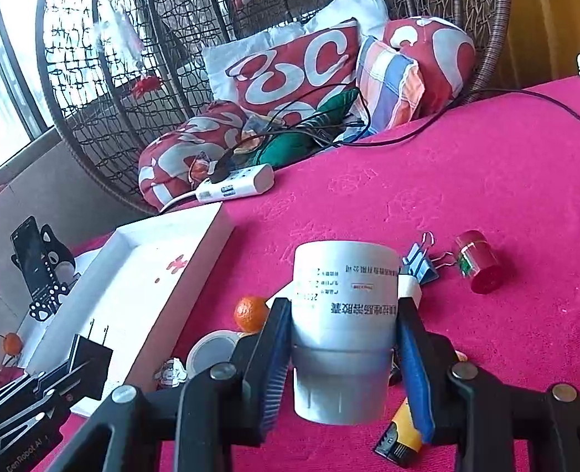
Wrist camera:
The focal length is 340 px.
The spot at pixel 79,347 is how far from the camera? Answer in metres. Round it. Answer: About 0.20 metres from the camera.
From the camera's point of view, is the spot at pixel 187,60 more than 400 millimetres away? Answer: yes
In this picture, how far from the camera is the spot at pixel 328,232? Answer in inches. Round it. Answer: Roughly 14 inches.
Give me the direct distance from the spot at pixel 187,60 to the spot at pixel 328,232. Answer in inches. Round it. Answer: Estimated: 35 inches.
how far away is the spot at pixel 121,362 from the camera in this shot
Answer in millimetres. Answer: 340 millimetres, roughly.
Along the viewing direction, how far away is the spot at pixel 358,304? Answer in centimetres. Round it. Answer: 10 centimetres.
